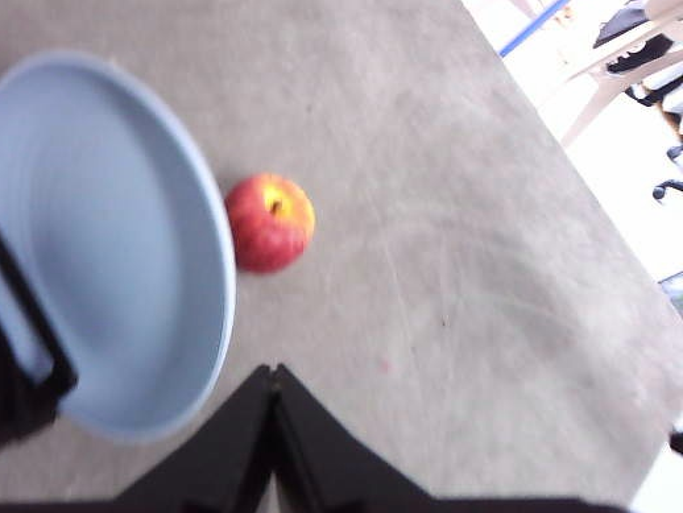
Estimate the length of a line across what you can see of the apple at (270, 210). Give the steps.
Physical size ≈ 7.3 cm
Edges: (263, 174), (281, 267)
Apparent size = sqrt((281 - 263)^2 + (267 - 174)^2) = 95 px
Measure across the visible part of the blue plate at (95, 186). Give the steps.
Physical size ≈ 19.6 cm
Edges: (19, 63), (197, 409)
Apparent size = sqrt((197 - 19)^2 + (409 - 63)^2) = 389 px
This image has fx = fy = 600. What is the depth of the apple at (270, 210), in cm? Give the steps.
Distance = focal length * physical size / apparent size = 600 * 7.3 / 95 = 46.1 cm
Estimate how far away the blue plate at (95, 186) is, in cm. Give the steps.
Distance = focal length * physical size / apparent size = 600 * 19.6 / 389 = 30.2 cm
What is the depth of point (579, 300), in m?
0.679
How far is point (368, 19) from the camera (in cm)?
69.8
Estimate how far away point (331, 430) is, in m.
0.098
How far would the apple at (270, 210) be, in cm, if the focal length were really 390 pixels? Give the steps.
Distance = focal length * physical size / apparent size = 390 * 7.3 / 95 = 30.0 cm
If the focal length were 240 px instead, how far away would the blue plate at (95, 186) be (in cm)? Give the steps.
Distance = focal length * physical size / apparent size = 240 * 19.6 / 389 = 12.1 cm
